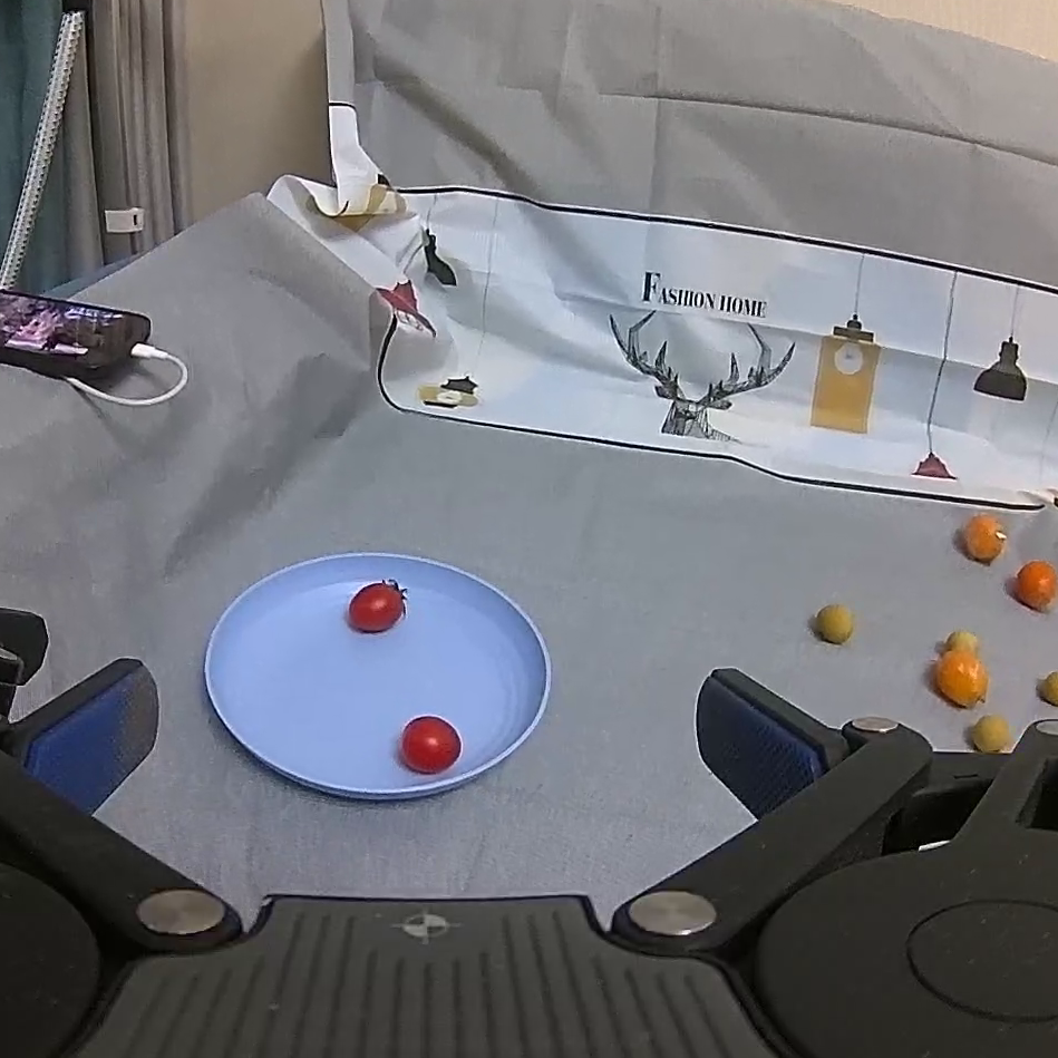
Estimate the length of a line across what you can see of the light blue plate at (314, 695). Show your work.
Physical size ≈ 19.9 cm
Opposite edges: (205, 676), (549, 676)
Size in the image = 549 - 205 = 344 px
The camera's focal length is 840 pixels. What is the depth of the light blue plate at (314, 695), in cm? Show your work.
Distance from the camera = focal length × physical size / size in the image = 840 × 19.9 / 344 = 48.6 cm
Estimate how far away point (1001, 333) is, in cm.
67.4
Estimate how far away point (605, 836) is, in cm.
40.3
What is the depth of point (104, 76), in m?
0.890
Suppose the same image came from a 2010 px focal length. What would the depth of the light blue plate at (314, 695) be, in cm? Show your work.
Distance from the camera = focal length × physical size / size in the image = 2010 × 19.9 / 344 = 116.3 cm
